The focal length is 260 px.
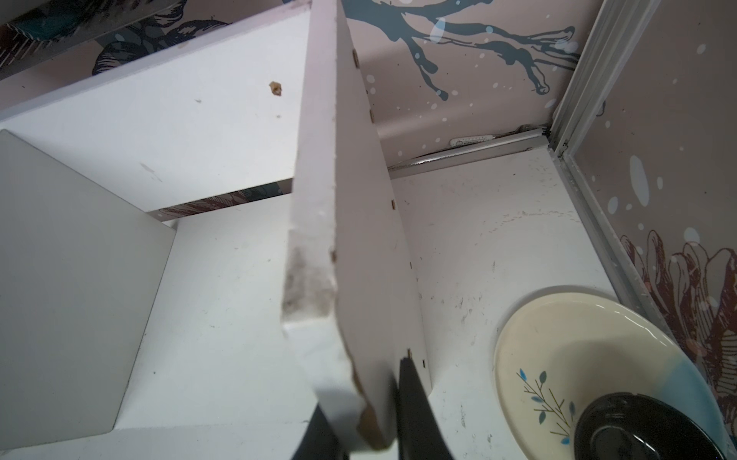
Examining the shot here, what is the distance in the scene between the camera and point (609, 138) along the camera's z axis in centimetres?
39.9

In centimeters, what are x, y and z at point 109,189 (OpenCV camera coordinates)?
(-18.6, -2.6, 18.5)

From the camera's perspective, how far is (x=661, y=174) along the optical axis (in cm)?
32.6

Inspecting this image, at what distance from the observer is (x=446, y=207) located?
0.462 meters

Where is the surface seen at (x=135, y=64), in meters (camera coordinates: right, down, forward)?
(-0.119, -0.078, 0.132)

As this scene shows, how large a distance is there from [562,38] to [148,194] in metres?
0.559

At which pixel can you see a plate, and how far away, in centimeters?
[558,338], 33.3 centimeters

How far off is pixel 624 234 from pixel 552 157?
155 millimetres

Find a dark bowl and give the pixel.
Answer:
(638, 429)

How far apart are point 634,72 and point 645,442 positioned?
0.407m

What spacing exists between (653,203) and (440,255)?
28.3cm

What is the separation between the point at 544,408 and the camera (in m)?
0.305

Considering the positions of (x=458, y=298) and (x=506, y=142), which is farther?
(x=506, y=142)

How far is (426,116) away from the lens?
49.1 cm

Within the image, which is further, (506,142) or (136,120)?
(506,142)

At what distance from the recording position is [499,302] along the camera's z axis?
1.226 ft

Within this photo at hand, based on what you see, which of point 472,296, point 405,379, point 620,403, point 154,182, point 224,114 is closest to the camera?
point 405,379

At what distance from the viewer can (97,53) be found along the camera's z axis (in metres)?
0.315

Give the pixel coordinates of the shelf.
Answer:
[351, 247]

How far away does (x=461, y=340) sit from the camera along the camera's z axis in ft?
1.188
